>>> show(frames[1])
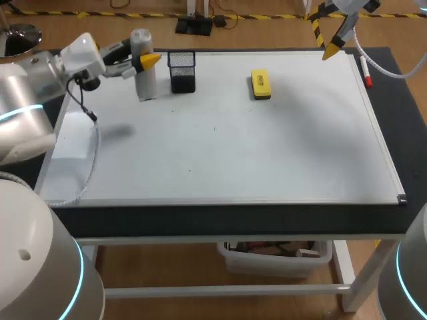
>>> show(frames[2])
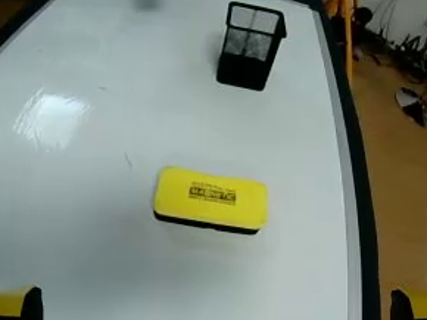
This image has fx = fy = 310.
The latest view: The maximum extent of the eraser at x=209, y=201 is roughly 111 mm.
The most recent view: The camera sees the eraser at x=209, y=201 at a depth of 296 mm.
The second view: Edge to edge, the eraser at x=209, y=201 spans 52 mm.
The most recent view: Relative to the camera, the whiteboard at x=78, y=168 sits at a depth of 322 mm.
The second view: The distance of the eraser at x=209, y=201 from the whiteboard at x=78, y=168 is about 152 mm.
